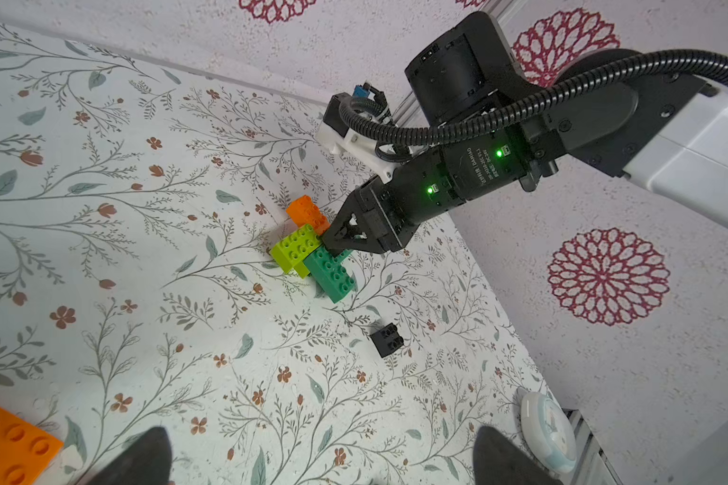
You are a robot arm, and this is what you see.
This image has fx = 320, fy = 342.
how far to the lime green brick at x=293, y=248 from the fingertips
Report lengths in centimetres. Reply in plain English.

About 28.6 cm straight-line.

